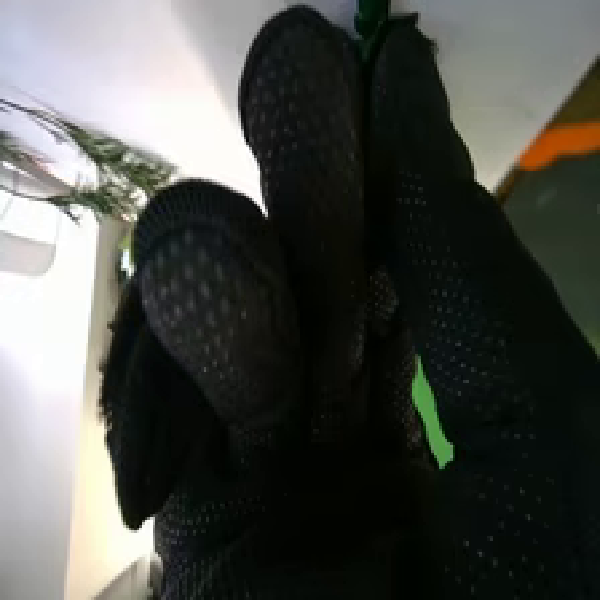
Q: Looking at this photo, what's the depth of the surface at (57,306)?
A: 2.69m
Q: Looking at this photo, what's the depth of the surface at (52,271)?
A: 2.71m
Q: Looking at this photo, what's the depth of the surface at (87,526)?
A: 2.72m
Q: Looking at this photo, what's the depth of the surface at (6,354)?
A: 2.68m
Q: Looking at this photo, what's the depth of the surface at (41,357)?
A: 2.66m
Q: Looking at this photo, what's the depth of the surface at (25,354)?
A: 2.67m
